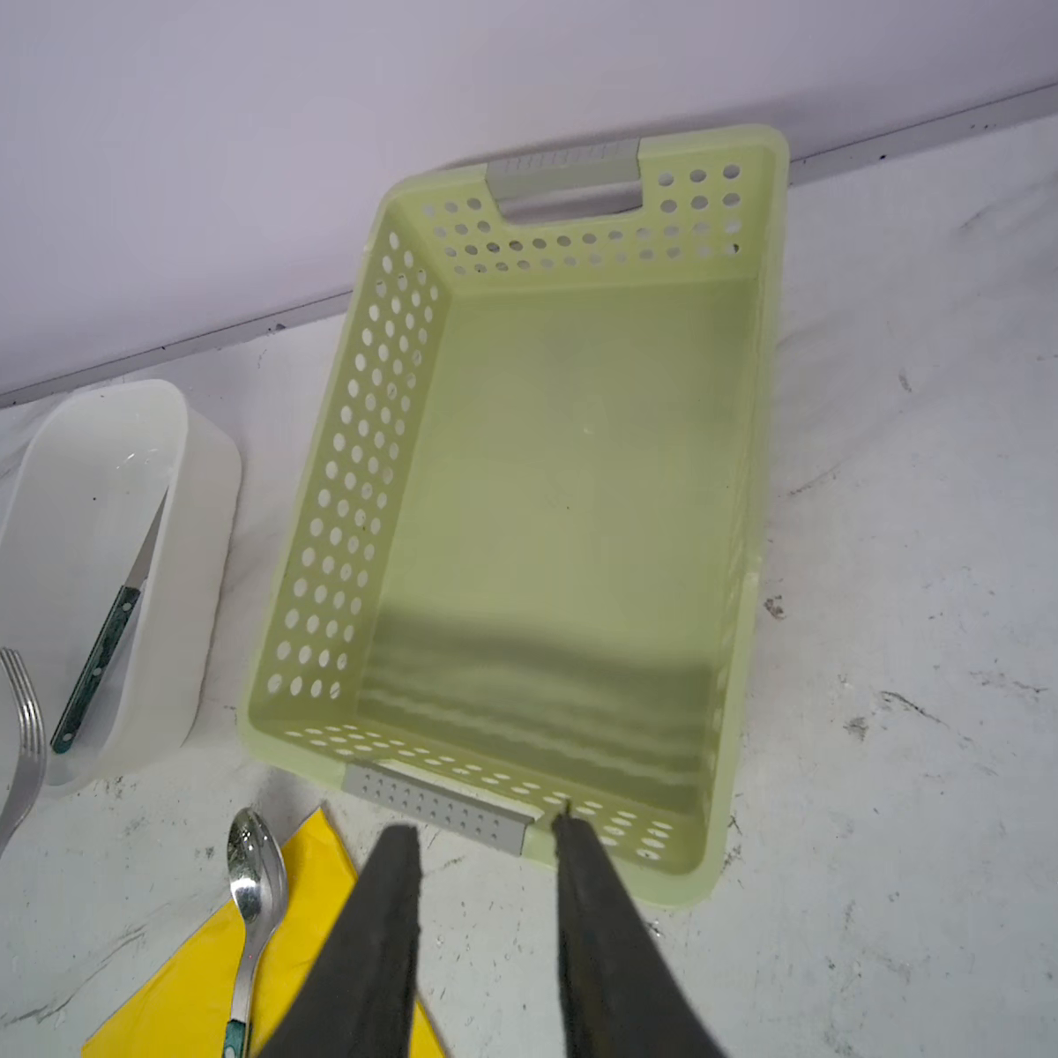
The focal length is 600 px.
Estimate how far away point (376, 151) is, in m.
0.362
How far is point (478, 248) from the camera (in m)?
0.356
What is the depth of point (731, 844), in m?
0.258
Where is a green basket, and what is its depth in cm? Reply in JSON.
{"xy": [348, 512], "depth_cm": 32.9}
